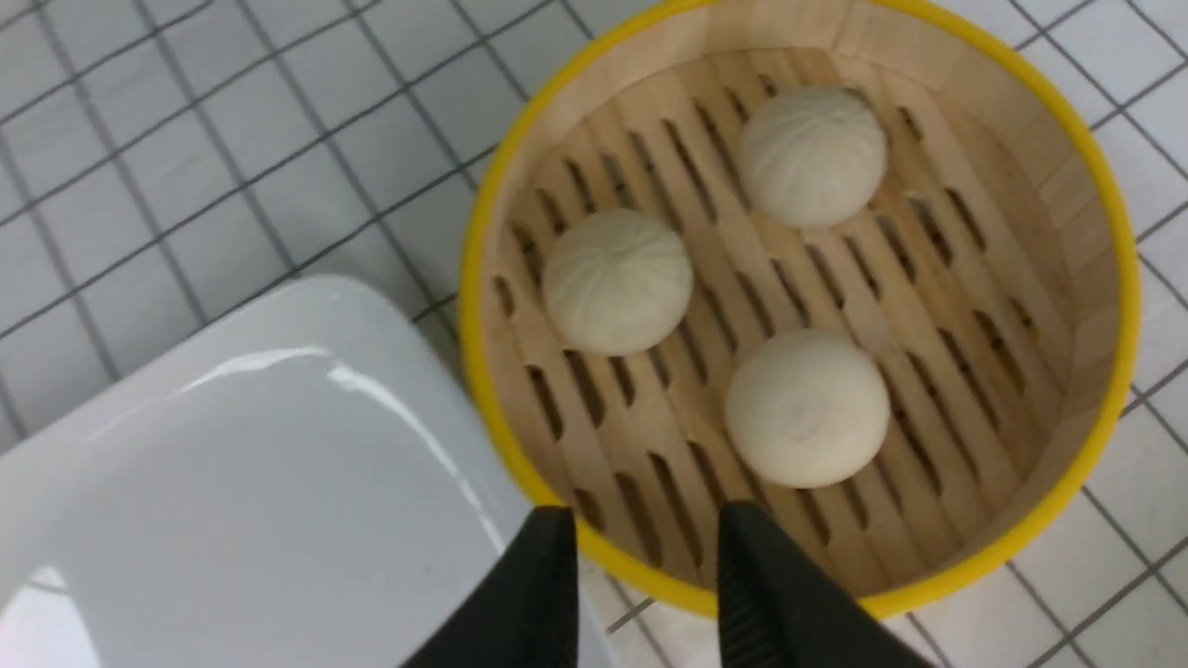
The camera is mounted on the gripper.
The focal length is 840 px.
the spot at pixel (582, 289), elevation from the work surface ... 6.0 cm
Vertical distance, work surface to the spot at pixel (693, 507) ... 3.3 cm
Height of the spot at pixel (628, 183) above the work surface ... 3.4 cm
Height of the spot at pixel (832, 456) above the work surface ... 6.0 cm
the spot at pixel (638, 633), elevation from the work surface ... 0.0 cm
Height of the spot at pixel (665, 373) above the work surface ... 2.9 cm
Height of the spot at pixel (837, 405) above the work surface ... 6.3 cm
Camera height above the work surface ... 32.1 cm
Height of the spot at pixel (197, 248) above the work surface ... 0.0 cm
